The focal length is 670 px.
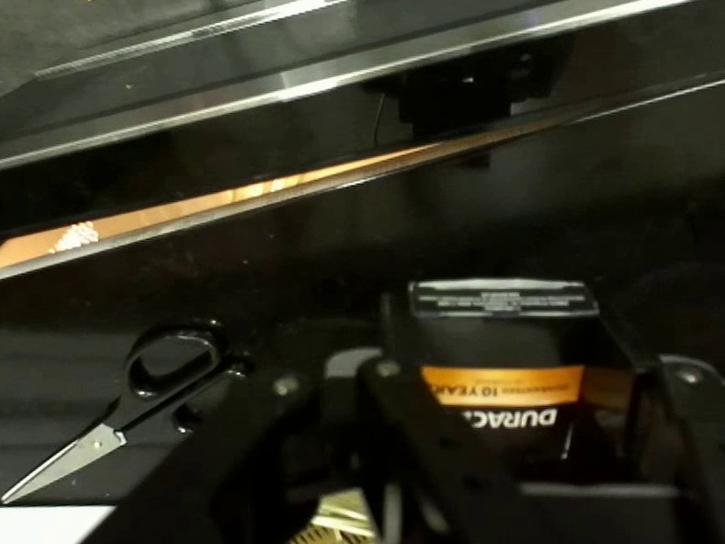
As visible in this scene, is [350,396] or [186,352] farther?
[186,352]

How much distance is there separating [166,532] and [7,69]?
1.940ft

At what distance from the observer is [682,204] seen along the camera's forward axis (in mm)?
249

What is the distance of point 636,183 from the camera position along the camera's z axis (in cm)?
24.6

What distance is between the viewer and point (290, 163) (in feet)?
0.830

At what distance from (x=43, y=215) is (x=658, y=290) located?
0.249 meters

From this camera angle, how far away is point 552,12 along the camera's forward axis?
0.227 metres

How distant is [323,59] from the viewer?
266 mm

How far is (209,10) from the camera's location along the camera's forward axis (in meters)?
0.528

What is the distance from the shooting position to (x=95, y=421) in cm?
32.7

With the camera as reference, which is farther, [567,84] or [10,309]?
[10,309]

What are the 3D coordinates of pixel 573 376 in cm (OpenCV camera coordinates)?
(5.0, 2.5, 15.7)

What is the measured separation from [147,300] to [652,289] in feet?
0.688

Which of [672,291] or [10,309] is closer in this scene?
[672,291]

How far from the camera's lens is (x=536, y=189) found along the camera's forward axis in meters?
0.250

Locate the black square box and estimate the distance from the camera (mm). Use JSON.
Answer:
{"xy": [505, 385], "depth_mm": 155}

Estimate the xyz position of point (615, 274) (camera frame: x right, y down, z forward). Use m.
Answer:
(0.101, 0.001, 0.266)

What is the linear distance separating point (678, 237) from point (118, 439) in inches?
10.34
